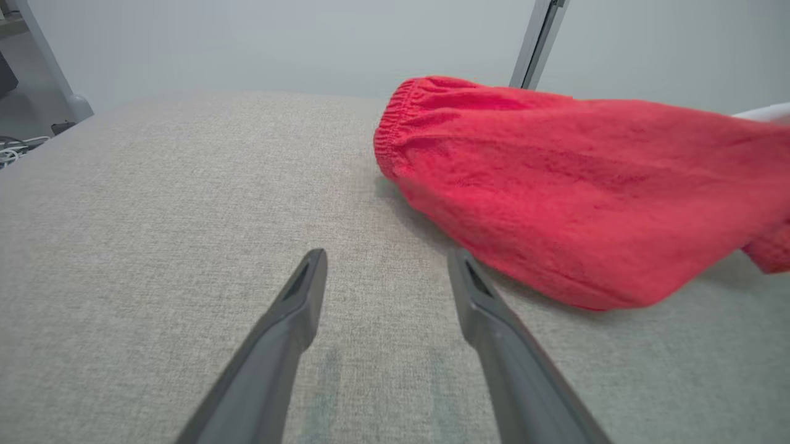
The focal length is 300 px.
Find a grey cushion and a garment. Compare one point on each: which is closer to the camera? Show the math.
Grey cushion: at (168, 207), depth ≈ 19.5 cm
Garment: at (599, 195), depth ≈ 15.0 cm
Compare the depths: 15.0 < 19.5
Closer: garment
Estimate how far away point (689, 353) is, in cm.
15.3
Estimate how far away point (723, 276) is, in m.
0.190
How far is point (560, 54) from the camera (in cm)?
61.4
